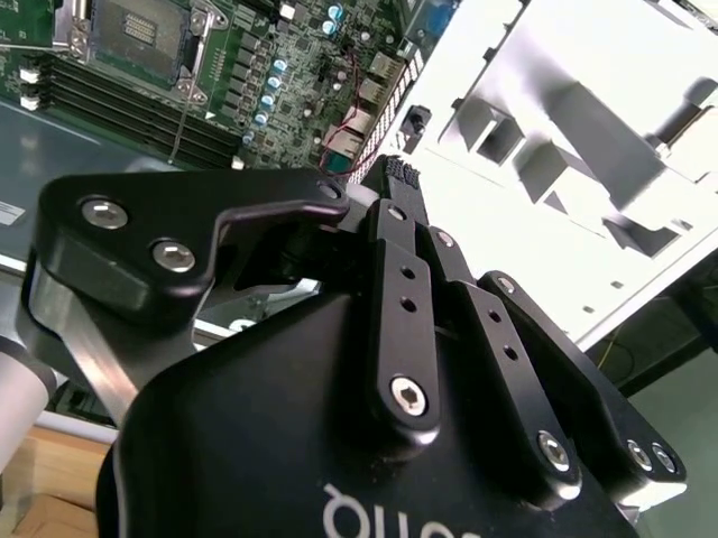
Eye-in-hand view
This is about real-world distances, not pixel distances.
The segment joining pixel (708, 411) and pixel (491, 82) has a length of 1818 mm.
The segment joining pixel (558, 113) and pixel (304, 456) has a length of 337 mm.
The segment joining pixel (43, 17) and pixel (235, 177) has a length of 295 mm.
